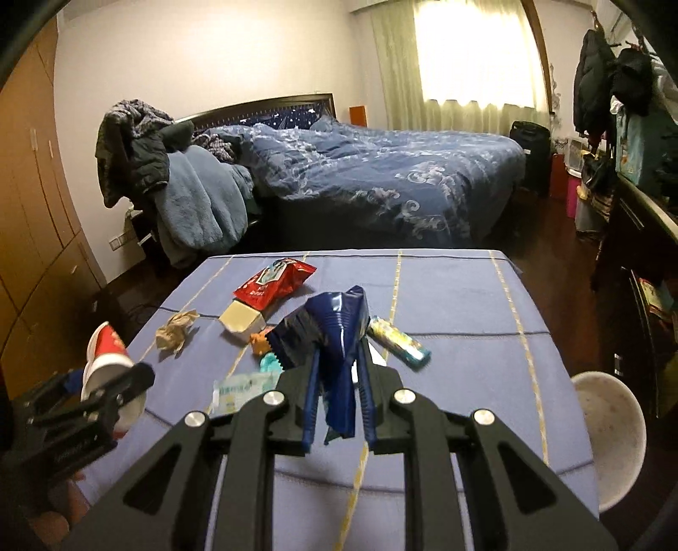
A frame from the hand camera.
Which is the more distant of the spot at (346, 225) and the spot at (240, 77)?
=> the spot at (240, 77)
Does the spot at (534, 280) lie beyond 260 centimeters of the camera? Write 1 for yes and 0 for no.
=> 0
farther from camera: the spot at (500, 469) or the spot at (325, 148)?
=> the spot at (325, 148)
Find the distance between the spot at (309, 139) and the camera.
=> 88.3 centimeters
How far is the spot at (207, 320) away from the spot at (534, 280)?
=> 137.7 centimeters
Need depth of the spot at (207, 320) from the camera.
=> 33.4 centimeters
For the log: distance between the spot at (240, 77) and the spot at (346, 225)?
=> 229.8 centimeters
